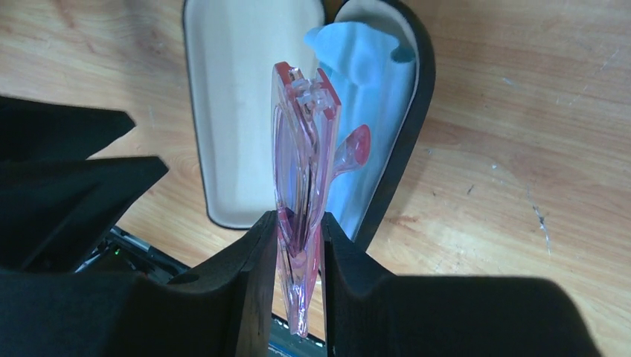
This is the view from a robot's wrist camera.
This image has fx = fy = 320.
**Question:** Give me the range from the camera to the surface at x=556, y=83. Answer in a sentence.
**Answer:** The estimated depth of the surface at x=556, y=83 from the camera is 12.0 cm.

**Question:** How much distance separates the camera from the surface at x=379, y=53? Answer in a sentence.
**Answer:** From where the picture was taken, the surface at x=379, y=53 is about 11.9 cm away.

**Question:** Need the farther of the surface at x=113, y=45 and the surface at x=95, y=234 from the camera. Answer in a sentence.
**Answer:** In terms of distance to the camera, between the surface at x=113, y=45 and the surface at x=95, y=234 the larger belongs to the surface at x=113, y=45.

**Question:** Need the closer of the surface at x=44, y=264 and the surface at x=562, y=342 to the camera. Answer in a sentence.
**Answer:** Depth-wise, of the surface at x=44, y=264 and the surface at x=562, y=342, the nearer is the surface at x=562, y=342.

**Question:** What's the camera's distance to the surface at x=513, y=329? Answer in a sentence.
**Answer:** As far as I can tell, the surface at x=513, y=329 is 3.0 cm from the camera.

